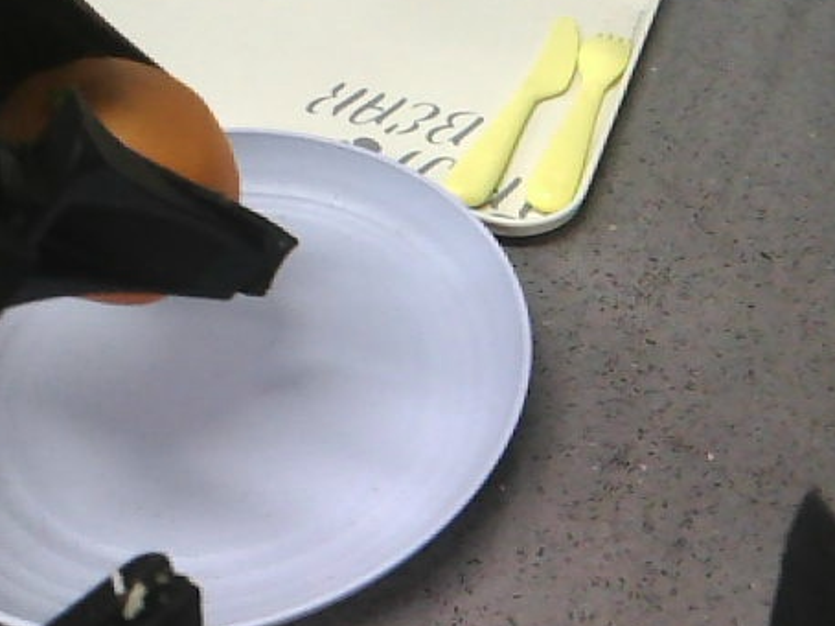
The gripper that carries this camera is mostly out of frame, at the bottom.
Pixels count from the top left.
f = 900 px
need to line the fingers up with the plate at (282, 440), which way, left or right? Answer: left
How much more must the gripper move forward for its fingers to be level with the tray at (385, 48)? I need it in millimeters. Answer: 409 mm
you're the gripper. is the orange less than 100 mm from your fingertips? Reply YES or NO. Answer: NO
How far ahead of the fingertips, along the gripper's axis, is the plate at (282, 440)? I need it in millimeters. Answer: 191 mm
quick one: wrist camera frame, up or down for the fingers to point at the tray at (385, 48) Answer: up
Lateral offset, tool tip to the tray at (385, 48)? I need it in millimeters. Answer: left by 47 mm
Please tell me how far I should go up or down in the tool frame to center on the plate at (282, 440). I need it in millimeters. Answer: down by 66 mm
